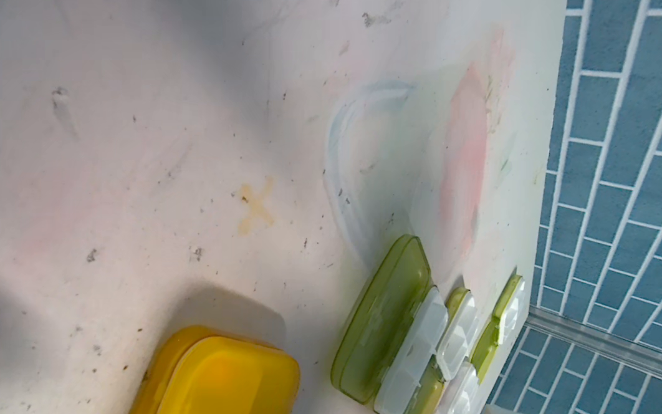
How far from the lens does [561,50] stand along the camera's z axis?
44.8 centimetres

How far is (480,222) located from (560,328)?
635 mm

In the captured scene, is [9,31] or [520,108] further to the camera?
[520,108]

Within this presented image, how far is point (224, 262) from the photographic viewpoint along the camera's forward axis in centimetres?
14.9

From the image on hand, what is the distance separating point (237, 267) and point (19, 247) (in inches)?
3.01

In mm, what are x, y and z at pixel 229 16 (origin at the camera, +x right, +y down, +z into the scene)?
(-31, -51, 129)

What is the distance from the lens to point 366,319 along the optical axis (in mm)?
251

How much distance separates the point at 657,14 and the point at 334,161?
383 millimetres

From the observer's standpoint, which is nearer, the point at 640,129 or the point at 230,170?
the point at 230,170

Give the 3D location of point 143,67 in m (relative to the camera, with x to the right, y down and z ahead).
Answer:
(-0.049, -0.033, 0.109)

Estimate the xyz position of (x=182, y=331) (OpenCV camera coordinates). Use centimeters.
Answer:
(-5.2, 4.1, 13.7)

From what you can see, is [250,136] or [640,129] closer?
[250,136]

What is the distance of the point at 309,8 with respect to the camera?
0.16 meters

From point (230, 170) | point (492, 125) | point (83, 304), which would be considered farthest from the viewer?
point (492, 125)

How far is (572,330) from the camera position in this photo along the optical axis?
0.90m

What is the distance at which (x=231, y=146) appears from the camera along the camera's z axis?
5.52 inches

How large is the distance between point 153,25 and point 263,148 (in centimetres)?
5.4

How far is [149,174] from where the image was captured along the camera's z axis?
4.59 inches

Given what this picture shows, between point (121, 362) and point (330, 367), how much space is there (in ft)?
0.47

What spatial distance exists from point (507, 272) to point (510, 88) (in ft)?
0.95

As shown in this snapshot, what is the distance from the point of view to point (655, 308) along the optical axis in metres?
0.75

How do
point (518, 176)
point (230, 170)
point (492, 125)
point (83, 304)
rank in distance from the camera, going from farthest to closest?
1. point (518, 176)
2. point (492, 125)
3. point (230, 170)
4. point (83, 304)

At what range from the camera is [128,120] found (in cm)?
10.9
